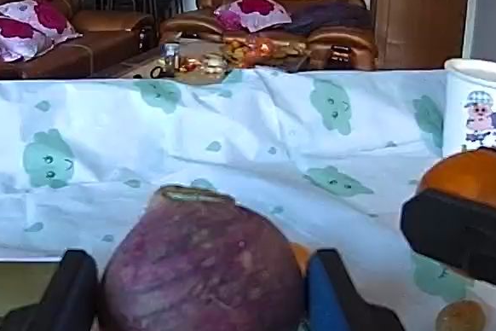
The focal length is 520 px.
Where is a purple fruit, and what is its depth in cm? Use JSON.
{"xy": [203, 287], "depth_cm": 10.1}
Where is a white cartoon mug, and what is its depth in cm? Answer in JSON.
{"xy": [492, 98], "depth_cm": 42.4}
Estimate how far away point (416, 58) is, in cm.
424.1
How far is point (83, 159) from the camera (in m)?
0.436
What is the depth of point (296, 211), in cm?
37.5
